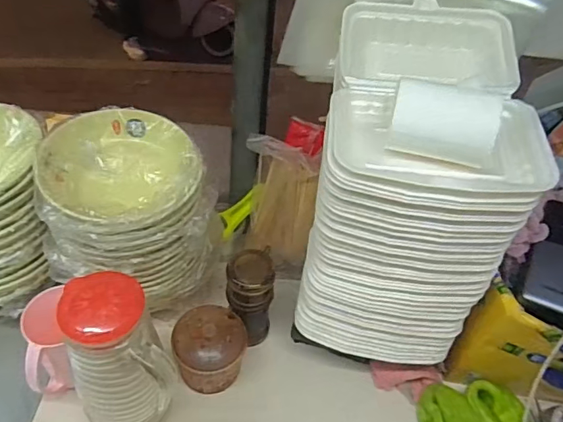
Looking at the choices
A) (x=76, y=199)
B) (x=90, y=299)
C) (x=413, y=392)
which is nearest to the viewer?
(x=90, y=299)

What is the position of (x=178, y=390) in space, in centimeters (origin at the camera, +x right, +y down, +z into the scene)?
(-12.6, 21.8, 59.1)

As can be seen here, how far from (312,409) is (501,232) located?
0.325 m

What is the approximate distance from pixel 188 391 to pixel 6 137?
1.245 ft

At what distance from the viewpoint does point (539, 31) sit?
0.538m

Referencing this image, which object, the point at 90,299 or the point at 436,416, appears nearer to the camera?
the point at 90,299

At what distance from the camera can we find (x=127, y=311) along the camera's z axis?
0.424 metres

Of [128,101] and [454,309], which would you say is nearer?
[454,309]

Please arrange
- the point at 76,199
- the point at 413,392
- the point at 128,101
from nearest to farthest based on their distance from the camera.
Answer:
the point at 76,199 < the point at 413,392 < the point at 128,101

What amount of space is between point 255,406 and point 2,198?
1.239ft

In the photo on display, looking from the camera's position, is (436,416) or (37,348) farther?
(436,416)

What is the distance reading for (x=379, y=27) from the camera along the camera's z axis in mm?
512

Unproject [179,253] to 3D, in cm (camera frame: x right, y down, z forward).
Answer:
(-11.9, 5.0, 55.9)

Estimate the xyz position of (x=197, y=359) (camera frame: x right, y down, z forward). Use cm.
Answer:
(-9.6, 17.0, 55.3)

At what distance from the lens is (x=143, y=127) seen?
1.940ft

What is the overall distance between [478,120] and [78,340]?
1.251ft

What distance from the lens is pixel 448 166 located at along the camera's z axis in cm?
41.6

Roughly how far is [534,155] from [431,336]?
9.21 inches

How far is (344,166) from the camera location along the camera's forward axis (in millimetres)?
388

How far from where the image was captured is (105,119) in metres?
0.581

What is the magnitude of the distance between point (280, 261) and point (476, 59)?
1.238 ft

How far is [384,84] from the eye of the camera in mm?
463

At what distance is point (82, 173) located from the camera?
0.564 metres
